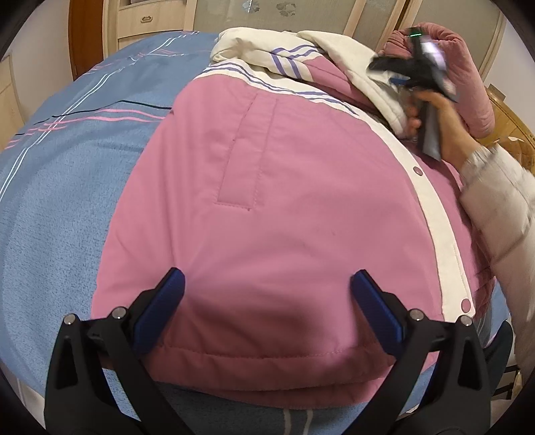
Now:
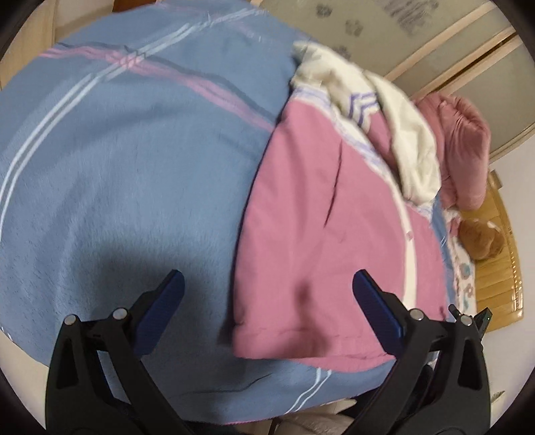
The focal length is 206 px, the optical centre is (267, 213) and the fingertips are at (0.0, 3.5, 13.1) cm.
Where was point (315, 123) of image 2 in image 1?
[213, 89]
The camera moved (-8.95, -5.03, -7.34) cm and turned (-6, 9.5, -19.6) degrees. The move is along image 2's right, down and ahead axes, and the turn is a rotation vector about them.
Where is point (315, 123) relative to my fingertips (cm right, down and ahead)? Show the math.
In image 1: (213, 89)
Lens distortion: too large to triangulate
Depth by eye: about 22.2 cm
Right of the camera: about 5.6 cm
Down from the camera: about -10.6 cm
From the fingertips = (right, down, depth) - fingertips = (5.6, -10.6, 22.2) - (0.0, 3.5, 13.1) = (5.6, -14.1, 9.1) cm
Between the fingers? no
